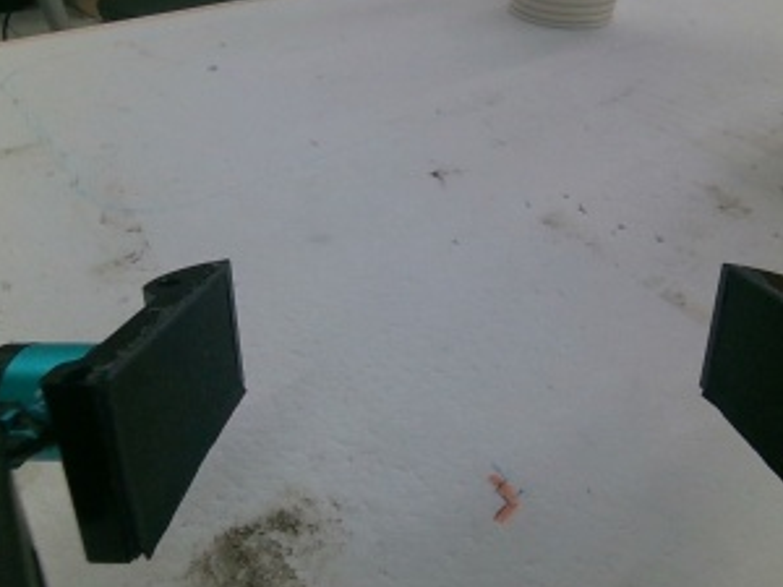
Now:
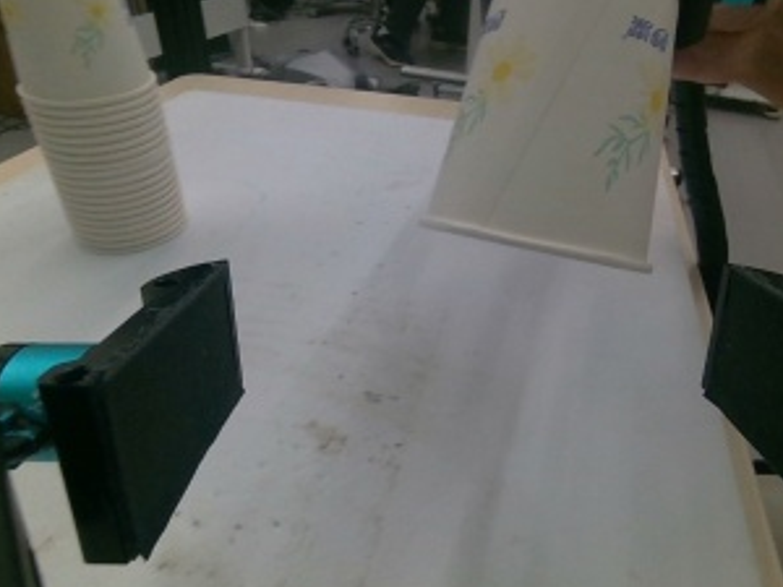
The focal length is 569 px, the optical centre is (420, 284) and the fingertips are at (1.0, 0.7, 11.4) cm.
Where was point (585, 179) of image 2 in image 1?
out of view
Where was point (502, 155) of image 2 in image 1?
out of view
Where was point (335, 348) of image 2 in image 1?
[752, 145]
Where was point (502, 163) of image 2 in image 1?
out of view
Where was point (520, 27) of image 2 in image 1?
out of view
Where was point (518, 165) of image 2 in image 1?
out of view
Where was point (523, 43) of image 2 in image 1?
out of view
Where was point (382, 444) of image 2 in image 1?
out of view
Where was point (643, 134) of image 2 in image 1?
out of view
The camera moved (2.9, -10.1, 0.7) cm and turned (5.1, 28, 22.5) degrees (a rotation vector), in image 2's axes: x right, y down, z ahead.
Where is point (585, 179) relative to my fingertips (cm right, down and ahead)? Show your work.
Match in image 1: out of view, so can't triangulate
Estimated depth ≈ 15.1 cm
Right of the camera = (x - centre x) · depth / focal length = (585 - 420) · 15.1 / 569 = 4.4 cm
Down from the camera = (y - centre y) · depth / focal length = (179 - 284) · 15.1 / 569 = -2.8 cm
From the fingertips = (right, down, depth) - fingertips = (4.4, -2.8, 15.1) - (1.0, 0.7, 11.4) = (3.4, -3.5, 3.7) cm
Between the fingers? no
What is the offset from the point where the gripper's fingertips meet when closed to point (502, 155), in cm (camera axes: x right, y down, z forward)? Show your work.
Match in image 1: out of view, so can't triangulate
Estimated depth ≈ 15.6 cm
Right of the camera = (x - centre x) · depth / focal length = (502 - 420) · 15.6 / 569 = 2.2 cm
Down from the camera = (y - centre y) · depth / focal length = (155 - 284) · 15.6 / 569 = -3.5 cm
From the fingertips = (right, down, depth) - fingertips = (2.2, -3.5, 15.6) - (1.0, 0.7, 11.4) = (1.2, -4.2, 4.2) cm
Between the fingers? no
